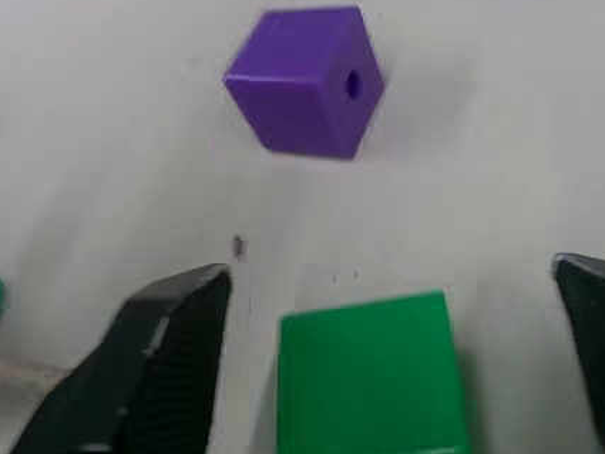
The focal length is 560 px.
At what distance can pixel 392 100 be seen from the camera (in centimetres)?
16.6

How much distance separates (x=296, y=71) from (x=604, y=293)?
0.299 feet

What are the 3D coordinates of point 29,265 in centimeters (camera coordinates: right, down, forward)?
(-8.7, 1.2, 18.4)

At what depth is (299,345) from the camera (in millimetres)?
98

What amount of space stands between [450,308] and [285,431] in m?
0.048

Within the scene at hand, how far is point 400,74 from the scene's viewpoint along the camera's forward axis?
17.0 centimetres

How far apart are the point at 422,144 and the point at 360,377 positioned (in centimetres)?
8.1

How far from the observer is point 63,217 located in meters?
0.192

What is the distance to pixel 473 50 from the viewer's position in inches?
6.47

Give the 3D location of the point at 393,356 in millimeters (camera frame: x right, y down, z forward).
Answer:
(15, 21, 91)

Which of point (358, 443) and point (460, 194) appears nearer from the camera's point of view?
point (358, 443)

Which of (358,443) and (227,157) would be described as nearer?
(358,443)

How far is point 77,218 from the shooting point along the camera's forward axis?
0.189 metres

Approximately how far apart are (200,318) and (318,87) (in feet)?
0.238

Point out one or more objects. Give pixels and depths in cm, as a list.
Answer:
- green block (372,390): 8.9 cm

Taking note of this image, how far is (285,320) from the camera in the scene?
10.3 centimetres

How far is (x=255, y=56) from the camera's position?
0.151 metres

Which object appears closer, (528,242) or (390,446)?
(390,446)
